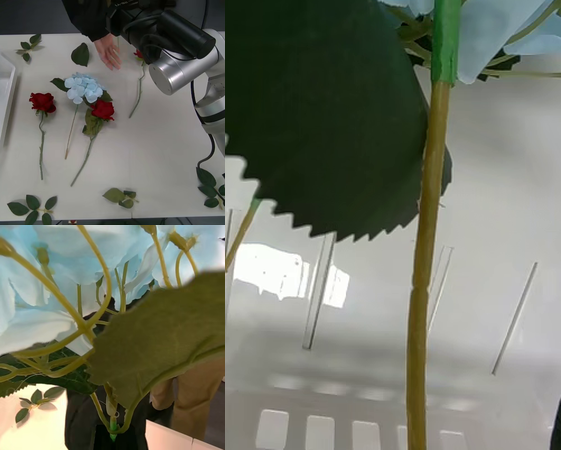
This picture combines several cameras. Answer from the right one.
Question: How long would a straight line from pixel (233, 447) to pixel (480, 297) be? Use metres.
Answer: about 0.148m

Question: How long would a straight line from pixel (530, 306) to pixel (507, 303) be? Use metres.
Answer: about 0.013m

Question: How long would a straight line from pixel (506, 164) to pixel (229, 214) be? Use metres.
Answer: about 0.137m

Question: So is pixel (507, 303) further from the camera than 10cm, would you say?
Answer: yes

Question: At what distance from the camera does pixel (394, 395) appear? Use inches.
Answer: about 10.4in

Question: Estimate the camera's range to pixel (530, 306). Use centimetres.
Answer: about 25.1cm

